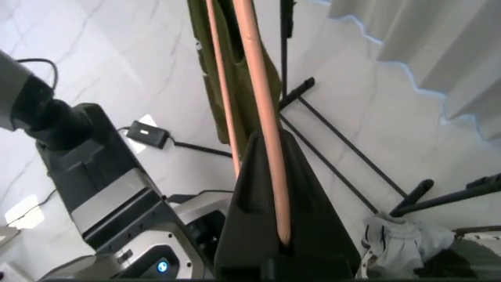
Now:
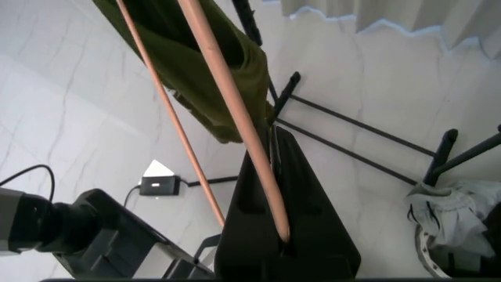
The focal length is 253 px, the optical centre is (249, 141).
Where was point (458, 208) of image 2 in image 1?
[406, 239]
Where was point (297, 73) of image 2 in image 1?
[312, 78]
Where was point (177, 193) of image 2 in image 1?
[161, 147]
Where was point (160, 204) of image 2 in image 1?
[143, 151]
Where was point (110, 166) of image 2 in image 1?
[107, 100]
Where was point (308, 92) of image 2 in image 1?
[315, 100]
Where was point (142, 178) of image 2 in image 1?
[134, 122]
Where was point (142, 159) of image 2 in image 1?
[137, 106]
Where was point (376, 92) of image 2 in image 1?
[377, 123]
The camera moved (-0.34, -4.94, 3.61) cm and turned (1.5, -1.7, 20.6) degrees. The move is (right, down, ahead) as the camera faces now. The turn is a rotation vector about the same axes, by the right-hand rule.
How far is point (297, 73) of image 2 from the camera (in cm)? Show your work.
In image 1: (312, 78)
Lens distortion: small
Without the rotation = (312, 78) rotated by (-1.5, 1.7, -20.6) degrees = (294, 65)
Parallax in y = 65 − 73 = -8 px, too small to triangulate
Depth ≈ 128.7 cm
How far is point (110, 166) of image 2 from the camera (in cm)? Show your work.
In image 1: (107, 100)
Lens distortion: small
Without the rotation = (107, 100) rotated by (-1.5, 1.7, -20.6) degrees = (113, 157)
Parallax in y = 157 − 166 = -9 px, too small to triangulate
Depth ≈ 150.6 cm
